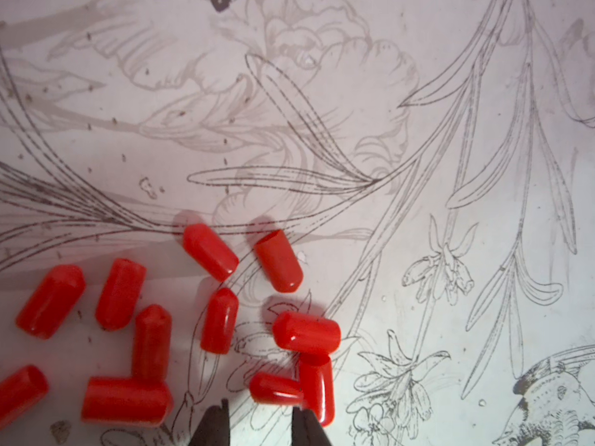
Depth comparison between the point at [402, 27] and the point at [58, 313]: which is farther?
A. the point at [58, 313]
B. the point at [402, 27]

B. the point at [402, 27]

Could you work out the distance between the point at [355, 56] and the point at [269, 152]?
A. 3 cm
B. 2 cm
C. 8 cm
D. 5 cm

D. 5 cm

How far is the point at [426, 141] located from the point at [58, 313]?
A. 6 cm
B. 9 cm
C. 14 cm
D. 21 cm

C. 14 cm

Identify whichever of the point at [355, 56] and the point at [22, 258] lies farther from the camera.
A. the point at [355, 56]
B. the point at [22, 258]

A. the point at [355, 56]

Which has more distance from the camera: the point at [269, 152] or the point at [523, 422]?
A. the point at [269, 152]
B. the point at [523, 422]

B. the point at [523, 422]

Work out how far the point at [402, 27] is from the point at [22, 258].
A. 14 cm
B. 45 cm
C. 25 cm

A. 14 cm

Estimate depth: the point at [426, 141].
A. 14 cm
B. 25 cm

A. 14 cm

